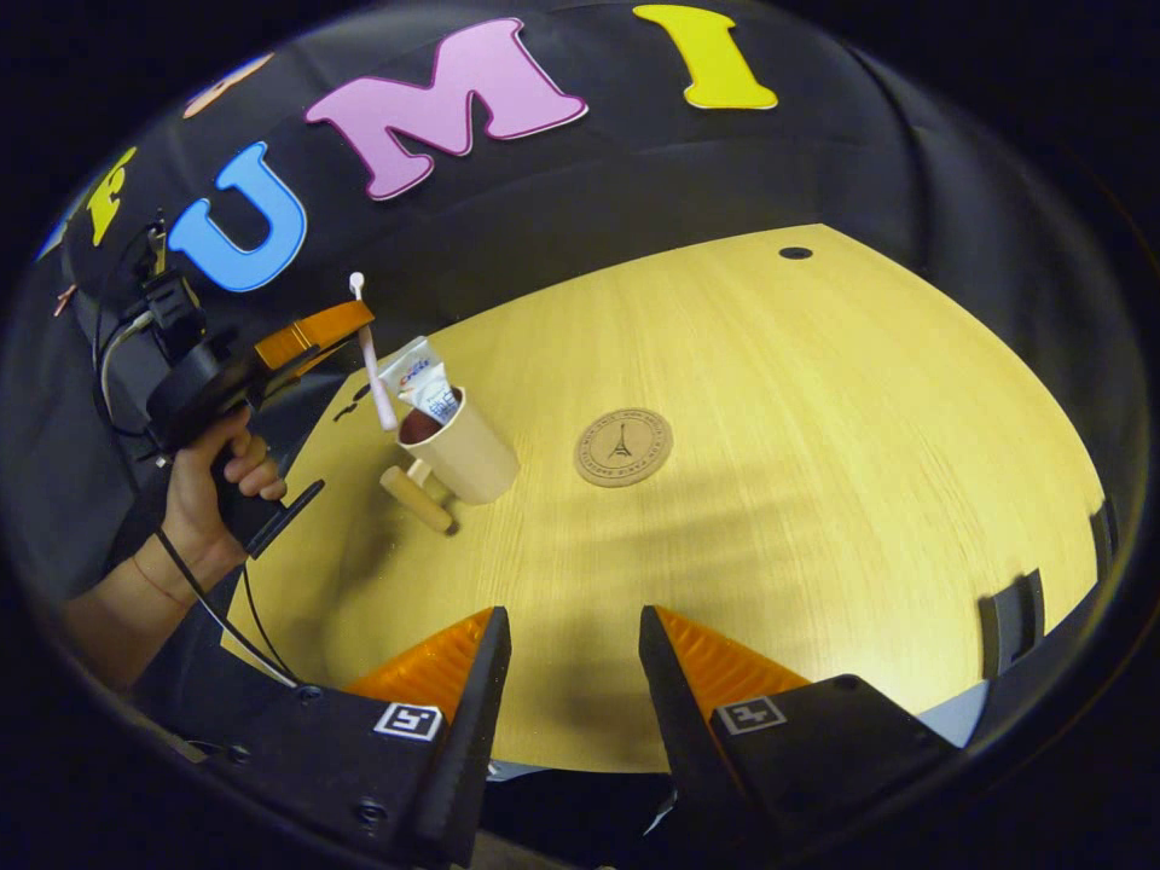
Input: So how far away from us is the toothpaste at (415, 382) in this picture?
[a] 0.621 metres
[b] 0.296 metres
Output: [b] 0.296 metres
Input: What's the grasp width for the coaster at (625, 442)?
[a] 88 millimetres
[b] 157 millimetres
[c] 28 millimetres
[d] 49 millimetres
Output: [a] 88 millimetres
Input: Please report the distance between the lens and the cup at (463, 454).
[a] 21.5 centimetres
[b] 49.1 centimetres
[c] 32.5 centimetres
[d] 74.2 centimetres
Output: [c] 32.5 centimetres
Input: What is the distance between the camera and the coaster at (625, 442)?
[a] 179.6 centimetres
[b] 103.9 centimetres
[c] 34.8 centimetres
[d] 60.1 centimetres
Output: [c] 34.8 centimetres
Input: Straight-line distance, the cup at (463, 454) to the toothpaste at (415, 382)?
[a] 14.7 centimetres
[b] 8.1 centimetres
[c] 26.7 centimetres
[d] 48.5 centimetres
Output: [b] 8.1 centimetres
